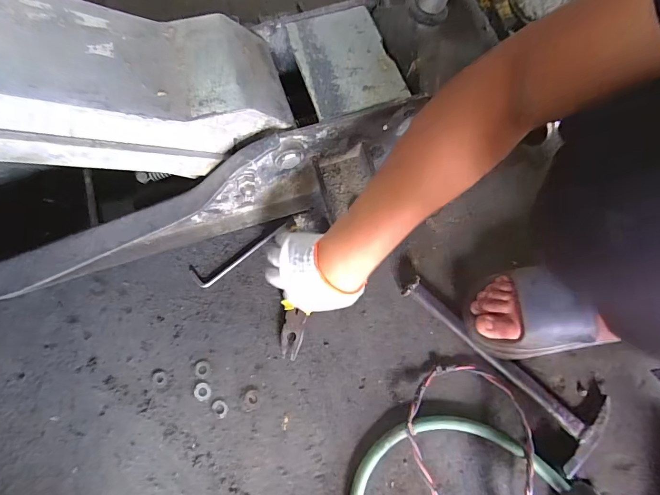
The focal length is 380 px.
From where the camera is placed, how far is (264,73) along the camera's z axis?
0.45 metres

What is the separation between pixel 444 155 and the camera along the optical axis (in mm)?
363

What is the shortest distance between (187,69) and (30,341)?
45.0 cm

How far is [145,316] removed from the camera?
53.4cm

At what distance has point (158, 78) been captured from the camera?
0.38 meters

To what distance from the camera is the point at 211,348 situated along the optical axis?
1.733 ft

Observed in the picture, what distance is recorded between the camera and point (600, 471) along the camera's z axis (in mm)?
531

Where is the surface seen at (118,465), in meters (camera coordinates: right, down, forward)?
(-0.281, 0.288, 0.470)

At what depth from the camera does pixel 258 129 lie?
436mm

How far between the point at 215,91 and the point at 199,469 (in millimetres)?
472

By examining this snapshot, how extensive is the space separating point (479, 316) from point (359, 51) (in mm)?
380

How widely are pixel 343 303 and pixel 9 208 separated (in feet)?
1.84

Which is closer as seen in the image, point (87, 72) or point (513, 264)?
point (87, 72)

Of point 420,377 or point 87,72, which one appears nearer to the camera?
point 87,72

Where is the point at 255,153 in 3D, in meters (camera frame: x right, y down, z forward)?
(-0.086, -0.107, 0.423)

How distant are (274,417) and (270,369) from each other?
0.06 m

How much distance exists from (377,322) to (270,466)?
0.795 ft

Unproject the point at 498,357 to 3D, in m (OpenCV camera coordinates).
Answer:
(0.226, 0.150, 0.543)

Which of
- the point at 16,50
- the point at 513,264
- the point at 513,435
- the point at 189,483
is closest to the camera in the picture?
the point at 16,50

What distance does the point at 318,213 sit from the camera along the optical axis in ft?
2.02

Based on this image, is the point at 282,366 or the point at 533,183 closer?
the point at 282,366

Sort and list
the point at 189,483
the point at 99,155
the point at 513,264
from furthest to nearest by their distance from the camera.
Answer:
the point at 513,264 > the point at 189,483 > the point at 99,155

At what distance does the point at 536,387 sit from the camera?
0.54 m
